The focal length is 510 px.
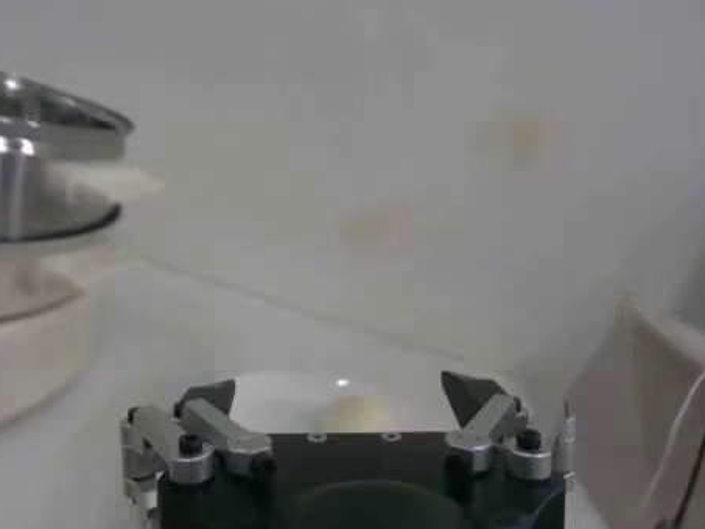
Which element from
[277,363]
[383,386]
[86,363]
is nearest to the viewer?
[86,363]

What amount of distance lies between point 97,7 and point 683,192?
2.540ft

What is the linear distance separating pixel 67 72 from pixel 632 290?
803mm

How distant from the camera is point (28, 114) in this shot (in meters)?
0.45

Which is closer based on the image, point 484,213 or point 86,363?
point 86,363

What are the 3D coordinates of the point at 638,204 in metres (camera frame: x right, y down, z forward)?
(0.362, -0.076, 0.673)

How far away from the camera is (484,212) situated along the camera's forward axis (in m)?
0.68

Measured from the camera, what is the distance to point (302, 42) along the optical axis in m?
0.63

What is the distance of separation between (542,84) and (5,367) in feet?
2.05

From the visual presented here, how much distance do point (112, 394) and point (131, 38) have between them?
46.2cm

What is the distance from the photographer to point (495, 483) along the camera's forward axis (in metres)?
0.15

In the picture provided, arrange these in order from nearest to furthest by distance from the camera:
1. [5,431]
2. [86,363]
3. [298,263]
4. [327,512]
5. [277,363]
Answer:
[327,512]
[5,431]
[86,363]
[277,363]
[298,263]

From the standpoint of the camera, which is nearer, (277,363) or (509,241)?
(277,363)

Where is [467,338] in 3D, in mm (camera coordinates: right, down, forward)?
(159, 104, 729)

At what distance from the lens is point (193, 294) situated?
63.7 centimetres

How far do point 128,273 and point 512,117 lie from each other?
51.0 centimetres

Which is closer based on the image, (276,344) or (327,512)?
(327,512)

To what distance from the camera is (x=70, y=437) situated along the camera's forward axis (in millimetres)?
352

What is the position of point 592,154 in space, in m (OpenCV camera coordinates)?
(0.297, -0.137, 0.658)

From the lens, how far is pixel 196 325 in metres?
0.57

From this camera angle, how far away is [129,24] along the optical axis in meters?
0.63

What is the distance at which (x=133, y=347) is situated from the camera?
1.581 feet

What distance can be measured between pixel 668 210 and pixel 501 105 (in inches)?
9.98
